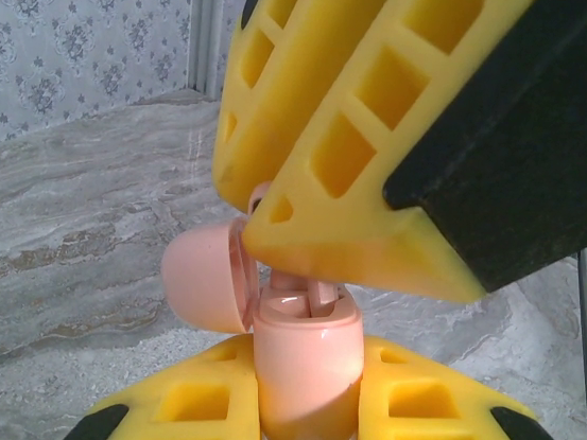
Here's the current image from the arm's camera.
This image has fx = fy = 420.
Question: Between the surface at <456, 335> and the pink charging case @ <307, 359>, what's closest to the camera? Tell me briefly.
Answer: The pink charging case @ <307, 359>, I think.

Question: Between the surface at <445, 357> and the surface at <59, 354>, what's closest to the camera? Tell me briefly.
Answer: The surface at <59, 354>, I think.

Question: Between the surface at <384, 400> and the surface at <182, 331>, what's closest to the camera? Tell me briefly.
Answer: The surface at <384, 400>, I think.

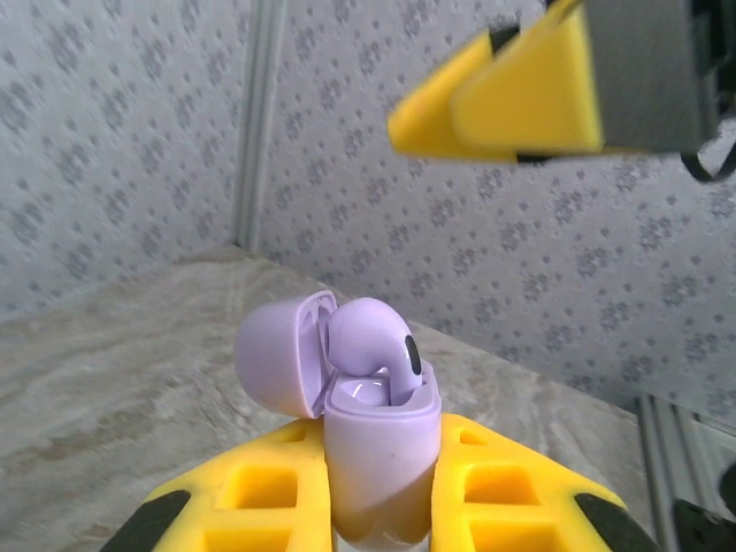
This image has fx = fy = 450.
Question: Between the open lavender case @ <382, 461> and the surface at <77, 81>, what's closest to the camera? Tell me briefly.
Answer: The open lavender case @ <382, 461>, I think.

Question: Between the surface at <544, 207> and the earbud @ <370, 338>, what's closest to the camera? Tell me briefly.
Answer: The earbud @ <370, 338>, I think.

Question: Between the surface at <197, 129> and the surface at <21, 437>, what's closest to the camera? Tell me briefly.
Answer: The surface at <21, 437>, I think.

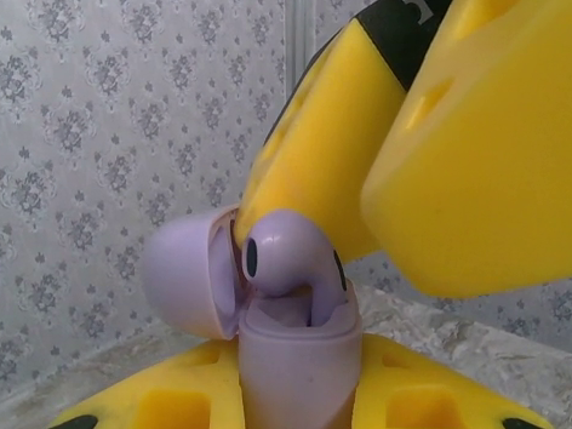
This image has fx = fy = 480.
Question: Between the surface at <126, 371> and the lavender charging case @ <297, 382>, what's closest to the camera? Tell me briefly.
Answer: The lavender charging case @ <297, 382>, I think.

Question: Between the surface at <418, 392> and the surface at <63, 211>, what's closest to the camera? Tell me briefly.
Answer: The surface at <418, 392>, I think.

